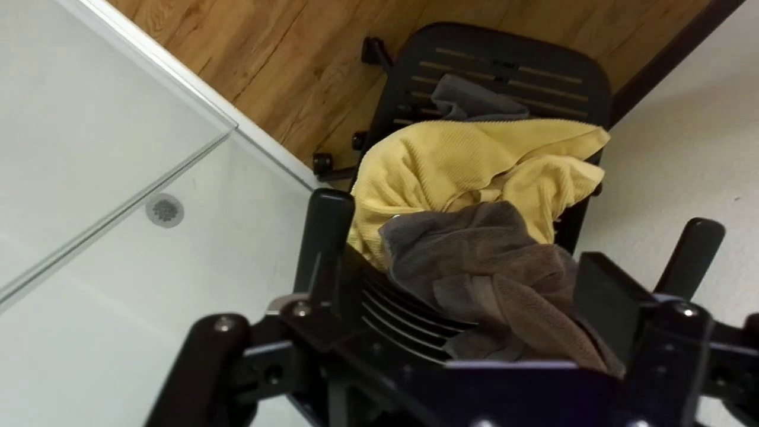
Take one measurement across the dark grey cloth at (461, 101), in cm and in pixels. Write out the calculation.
True size ~ 14.4 cm
Edges: (434, 90), (509, 120)
Size in pixels = sqrt((509 - 434)**2 + (120 - 90)**2) = 81 px
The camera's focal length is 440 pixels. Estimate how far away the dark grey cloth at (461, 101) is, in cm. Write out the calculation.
Depth = focal length * true size / size in pixels = 440 * 14.4 / 81 = 78.2 cm
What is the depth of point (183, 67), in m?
1.177
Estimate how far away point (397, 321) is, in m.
0.685
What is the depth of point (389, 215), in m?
0.745
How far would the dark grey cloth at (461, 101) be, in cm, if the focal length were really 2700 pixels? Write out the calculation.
Depth = focal length * true size / size in pixels = 2700 * 14.4 / 81 = 480.0 cm
